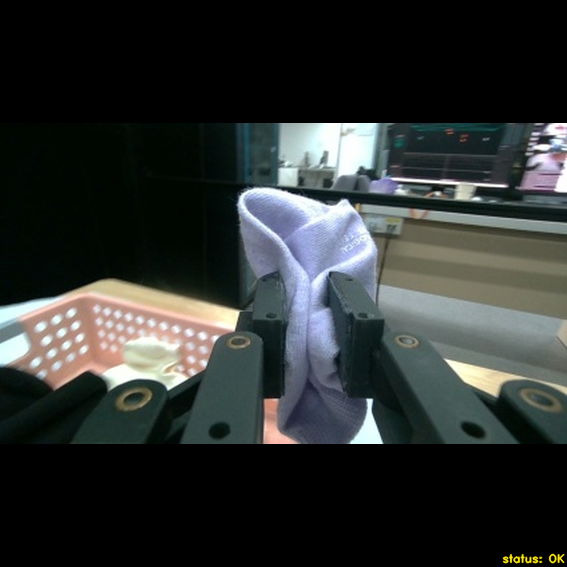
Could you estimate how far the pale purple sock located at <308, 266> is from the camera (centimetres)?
11.8
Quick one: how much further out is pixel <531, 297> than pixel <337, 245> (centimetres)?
110.4
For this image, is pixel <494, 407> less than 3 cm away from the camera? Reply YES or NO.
NO
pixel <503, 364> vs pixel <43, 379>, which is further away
pixel <503, 364>
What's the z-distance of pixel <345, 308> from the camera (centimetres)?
8.4
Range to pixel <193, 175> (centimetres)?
133.3
